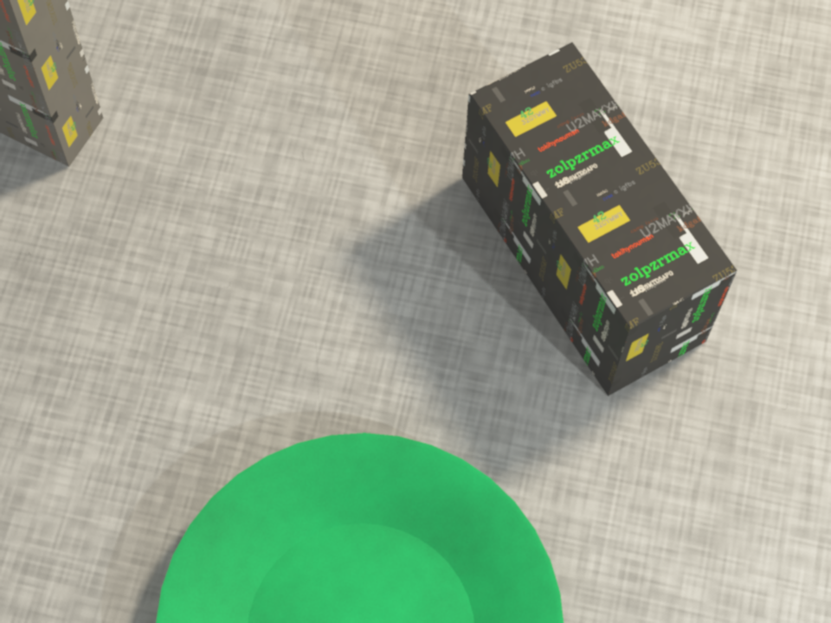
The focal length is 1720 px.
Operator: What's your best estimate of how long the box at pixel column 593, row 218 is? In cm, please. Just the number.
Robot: 18.0
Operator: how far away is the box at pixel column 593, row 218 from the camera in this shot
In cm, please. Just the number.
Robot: 87.9
